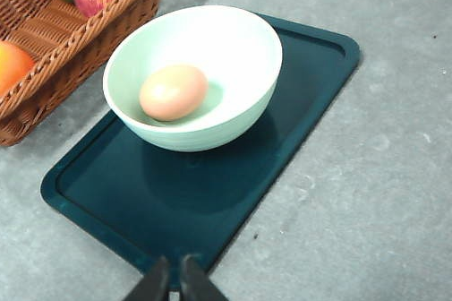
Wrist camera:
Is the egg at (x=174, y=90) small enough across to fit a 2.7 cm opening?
nope
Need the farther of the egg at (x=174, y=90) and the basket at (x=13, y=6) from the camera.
the basket
